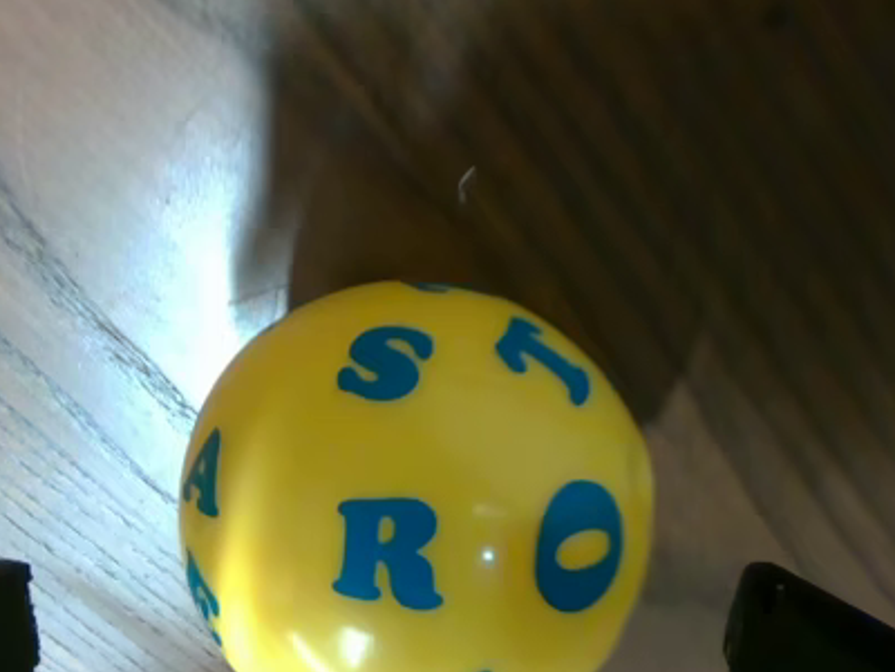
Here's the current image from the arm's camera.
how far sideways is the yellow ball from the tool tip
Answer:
0.6 cm right
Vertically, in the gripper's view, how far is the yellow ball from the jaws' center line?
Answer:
2.6 cm up
